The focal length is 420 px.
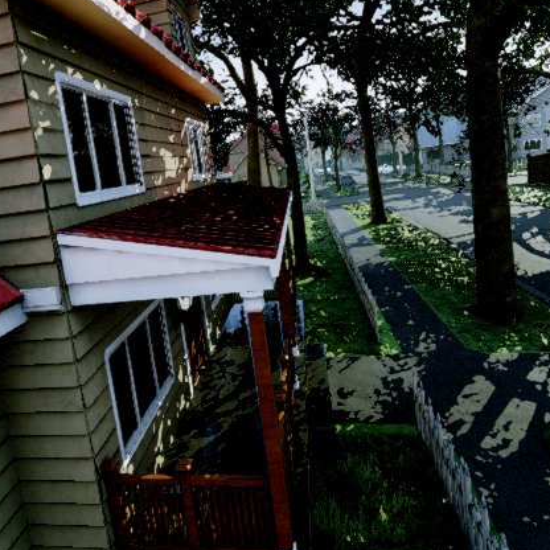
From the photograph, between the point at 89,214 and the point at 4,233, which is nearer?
the point at 4,233

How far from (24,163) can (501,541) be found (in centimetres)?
521

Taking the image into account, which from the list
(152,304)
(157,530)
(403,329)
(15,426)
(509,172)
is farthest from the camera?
(509,172)

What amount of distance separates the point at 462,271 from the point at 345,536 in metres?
11.5

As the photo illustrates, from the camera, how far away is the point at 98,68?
472cm

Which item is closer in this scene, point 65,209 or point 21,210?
point 21,210

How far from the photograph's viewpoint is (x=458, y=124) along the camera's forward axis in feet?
223

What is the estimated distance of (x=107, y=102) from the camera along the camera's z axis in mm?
5060

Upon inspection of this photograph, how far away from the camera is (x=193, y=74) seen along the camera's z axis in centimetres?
772

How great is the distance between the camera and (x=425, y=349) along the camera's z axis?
32.1 feet

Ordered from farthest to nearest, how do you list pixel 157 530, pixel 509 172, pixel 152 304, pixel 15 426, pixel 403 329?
1. pixel 509 172
2. pixel 403 329
3. pixel 152 304
4. pixel 157 530
5. pixel 15 426

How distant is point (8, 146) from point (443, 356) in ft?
28.7

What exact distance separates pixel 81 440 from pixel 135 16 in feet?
17.3

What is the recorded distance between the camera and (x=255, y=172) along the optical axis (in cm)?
3048

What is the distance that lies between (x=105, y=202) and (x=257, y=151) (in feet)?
88.0

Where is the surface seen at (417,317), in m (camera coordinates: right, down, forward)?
(3.47, 0.97, 11.47)

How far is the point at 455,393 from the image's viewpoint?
8145 mm

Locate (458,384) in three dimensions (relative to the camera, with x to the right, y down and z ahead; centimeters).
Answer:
(319, 185, 842)

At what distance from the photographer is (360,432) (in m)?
7.19

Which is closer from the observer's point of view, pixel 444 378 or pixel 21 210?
pixel 21 210

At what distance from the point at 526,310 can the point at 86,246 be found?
11144mm

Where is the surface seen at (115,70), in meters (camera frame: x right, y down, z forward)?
(-2.18, -2.80, 5.24)

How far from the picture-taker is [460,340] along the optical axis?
33.1 feet
